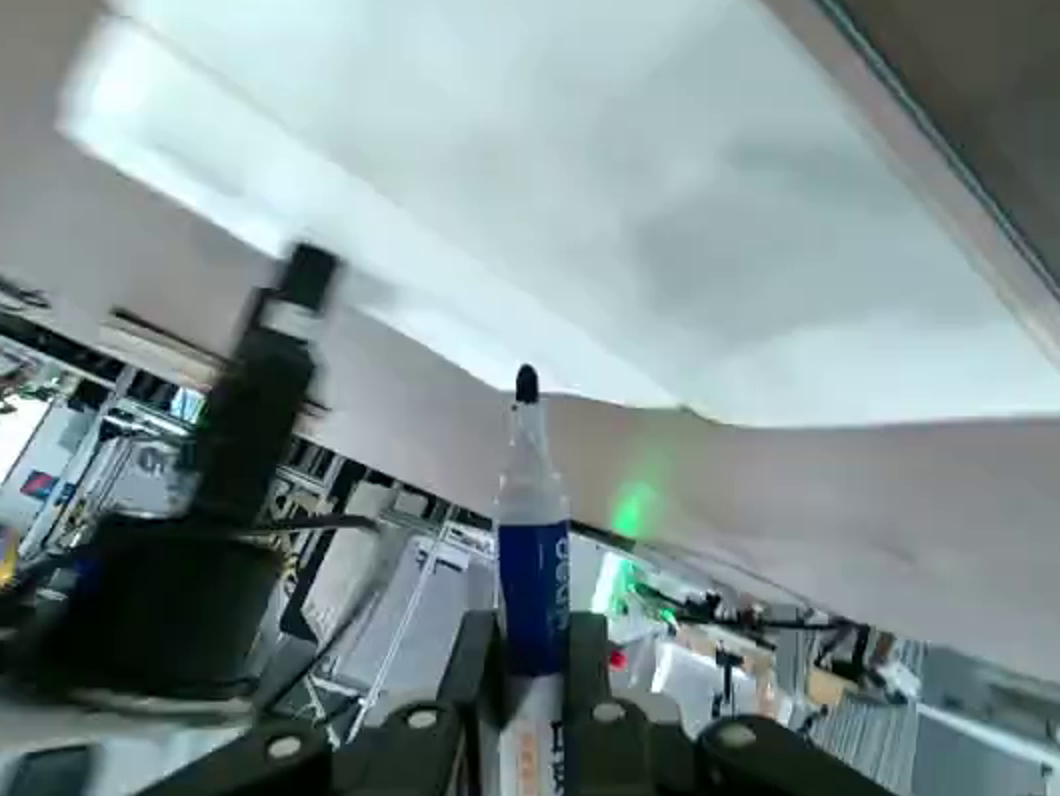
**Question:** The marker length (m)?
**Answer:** 0.057 metres

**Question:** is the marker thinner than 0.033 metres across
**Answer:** yes

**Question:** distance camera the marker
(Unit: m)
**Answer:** 0.141 metres

